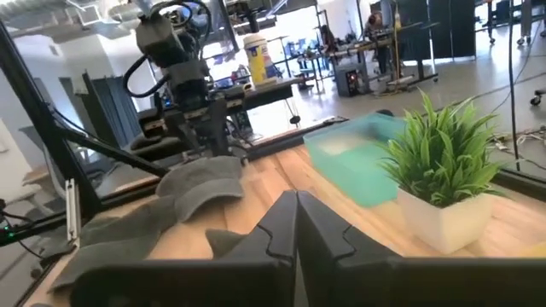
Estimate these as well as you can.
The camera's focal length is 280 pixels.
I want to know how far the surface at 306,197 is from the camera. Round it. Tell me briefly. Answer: Depth: 10 centimeters.
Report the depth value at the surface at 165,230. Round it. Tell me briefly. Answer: The surface at 165,230 sits about 53 centimeters away.
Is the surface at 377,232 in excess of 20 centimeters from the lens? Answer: yes
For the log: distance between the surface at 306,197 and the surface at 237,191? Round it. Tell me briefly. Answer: Roughly 47 centimeters in a straight line.
